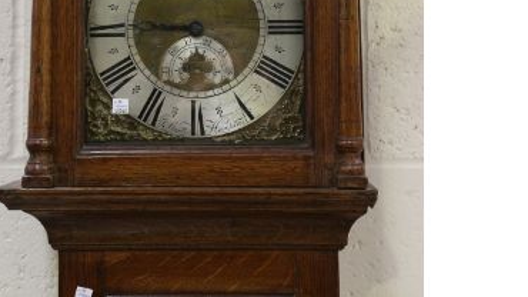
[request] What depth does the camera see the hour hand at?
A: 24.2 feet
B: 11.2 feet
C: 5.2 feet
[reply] C
